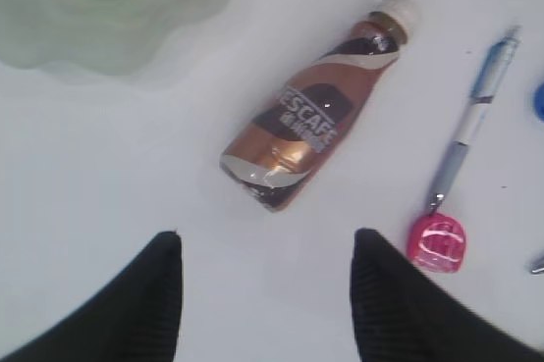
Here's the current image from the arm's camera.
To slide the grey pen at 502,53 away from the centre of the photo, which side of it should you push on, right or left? left
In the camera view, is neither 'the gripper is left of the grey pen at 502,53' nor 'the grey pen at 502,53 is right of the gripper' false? yes
